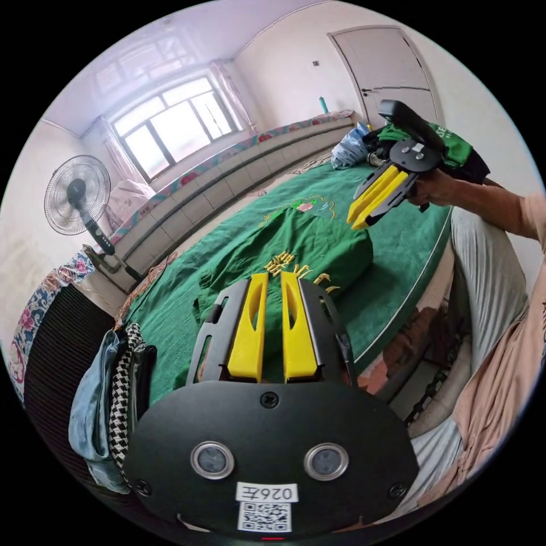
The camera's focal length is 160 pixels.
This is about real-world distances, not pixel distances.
> Can you measure the spot at (304, 336) to the spot at (209, 161)?
about 189.6 cm
> How far into the scene is the spot at (315, 140), counting from the camera?
about 180.9 cm
> Answer this for the image: the spot at (209, 161) closer to the camera than the spot at (304, 336)?
no
> Camera distance of the spot at (148, 305)?
about 70.0 cm
> Give the depth of the spot at (162, 196) relative to the camera.
about 124.1 cm
> Is the gap between the camera and the spot at (238, 366) smaller than 4 cm?
no
